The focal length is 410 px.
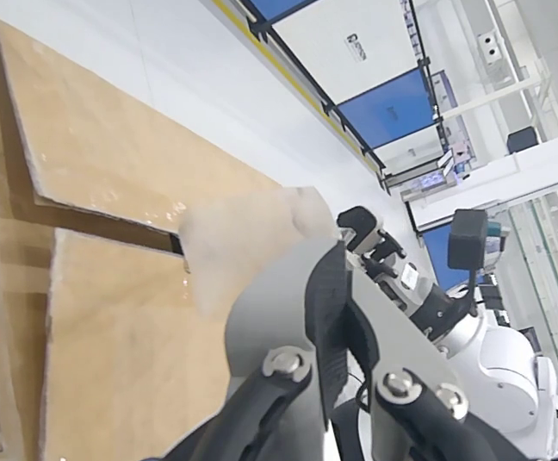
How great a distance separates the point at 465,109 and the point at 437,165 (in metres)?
0.858

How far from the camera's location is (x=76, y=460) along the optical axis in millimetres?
170

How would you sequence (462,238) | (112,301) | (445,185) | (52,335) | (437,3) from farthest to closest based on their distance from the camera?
(445,185)
(437,3)
(462,238)
(112,301)
(52,335)

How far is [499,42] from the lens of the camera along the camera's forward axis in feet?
18.643

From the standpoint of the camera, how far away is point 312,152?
3.567 metres

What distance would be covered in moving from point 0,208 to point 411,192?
6916 mm

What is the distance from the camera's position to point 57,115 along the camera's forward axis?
23.1 centimetres

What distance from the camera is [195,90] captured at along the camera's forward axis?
2.193 m

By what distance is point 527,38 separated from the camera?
5.849 meters

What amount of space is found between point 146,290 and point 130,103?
0.144m

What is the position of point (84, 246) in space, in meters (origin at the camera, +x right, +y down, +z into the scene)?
(-0.083, 0.007, 0.189)

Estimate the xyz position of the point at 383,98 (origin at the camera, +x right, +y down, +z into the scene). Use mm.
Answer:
(1116, -1413, 4429)

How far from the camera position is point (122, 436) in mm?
192

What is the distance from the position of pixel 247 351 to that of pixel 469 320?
13.37 inches

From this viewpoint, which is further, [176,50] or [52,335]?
[176,50]

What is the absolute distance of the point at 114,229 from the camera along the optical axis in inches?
9.20

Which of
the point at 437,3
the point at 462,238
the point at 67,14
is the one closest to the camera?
the point at 462,238

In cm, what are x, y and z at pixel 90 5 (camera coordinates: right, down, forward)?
(-70.0, -83.7, 170.2)

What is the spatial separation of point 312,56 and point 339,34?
318mm

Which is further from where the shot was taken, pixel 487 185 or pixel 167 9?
pixel 487 185

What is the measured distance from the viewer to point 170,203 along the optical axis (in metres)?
0.269

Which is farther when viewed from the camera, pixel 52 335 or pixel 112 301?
pixel 112 301

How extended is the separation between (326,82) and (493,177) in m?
3.325
